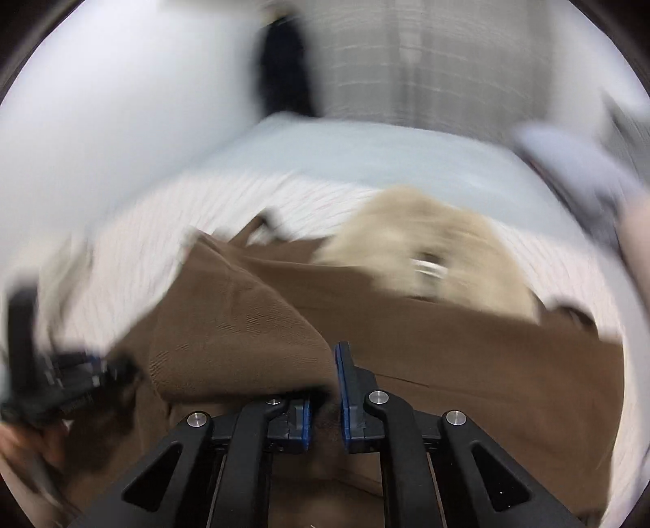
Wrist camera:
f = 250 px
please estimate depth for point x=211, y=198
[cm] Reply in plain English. The depth is 50.6 cm.
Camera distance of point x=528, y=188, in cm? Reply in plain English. It's roughly 57.5 cm from the lens.
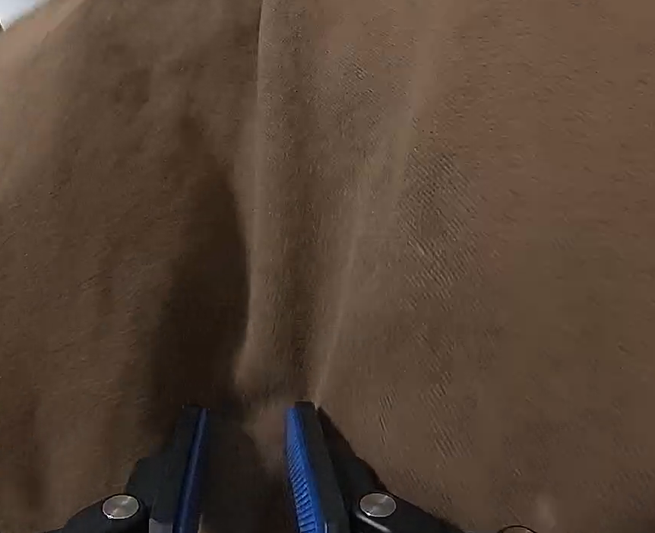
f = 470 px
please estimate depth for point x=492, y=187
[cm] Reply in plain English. The depth is 8.8 cm.
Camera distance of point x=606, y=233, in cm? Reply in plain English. It's roughly 7.5 cm from the lens.
